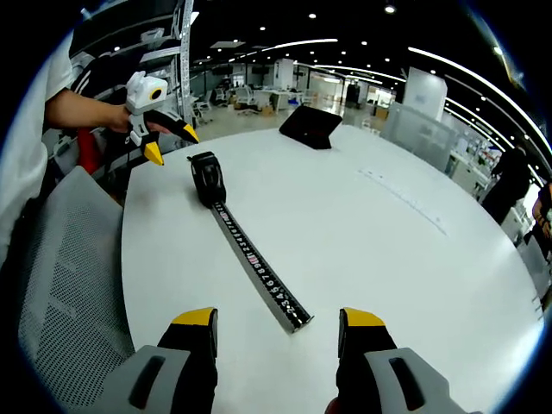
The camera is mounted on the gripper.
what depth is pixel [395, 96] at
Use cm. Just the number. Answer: 373.6
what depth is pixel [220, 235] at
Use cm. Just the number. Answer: 26.3
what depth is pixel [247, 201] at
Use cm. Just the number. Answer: 32.6
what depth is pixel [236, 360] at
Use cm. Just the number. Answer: 14.1
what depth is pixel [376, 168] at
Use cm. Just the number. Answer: 47.9
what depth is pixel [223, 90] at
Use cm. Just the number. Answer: 416.9
